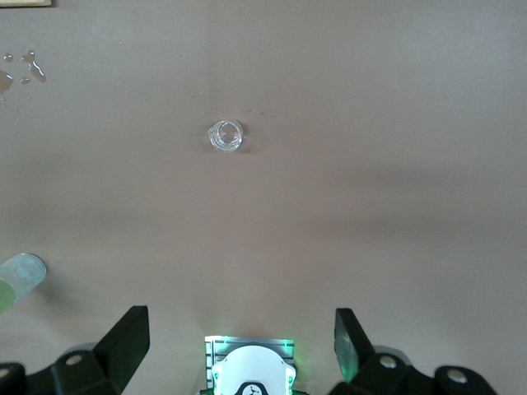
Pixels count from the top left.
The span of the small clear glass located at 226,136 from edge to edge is 6 centimetres.
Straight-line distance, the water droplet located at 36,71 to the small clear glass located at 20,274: 37 centimetres.
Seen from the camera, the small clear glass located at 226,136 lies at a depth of 55 centimetres.
